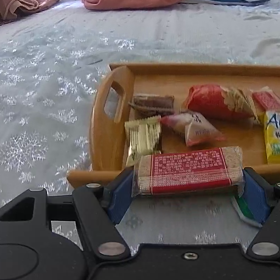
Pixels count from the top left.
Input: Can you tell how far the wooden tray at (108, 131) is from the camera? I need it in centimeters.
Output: 26.6 centimeters
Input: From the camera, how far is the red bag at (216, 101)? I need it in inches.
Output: 10.9 inches
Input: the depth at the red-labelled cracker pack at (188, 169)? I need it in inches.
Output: 5.8 inches
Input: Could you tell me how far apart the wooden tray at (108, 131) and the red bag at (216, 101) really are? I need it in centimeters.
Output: 12.2 centimeters
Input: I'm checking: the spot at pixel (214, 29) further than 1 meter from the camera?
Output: No
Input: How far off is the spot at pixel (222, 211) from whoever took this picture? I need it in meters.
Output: 0.203 meters
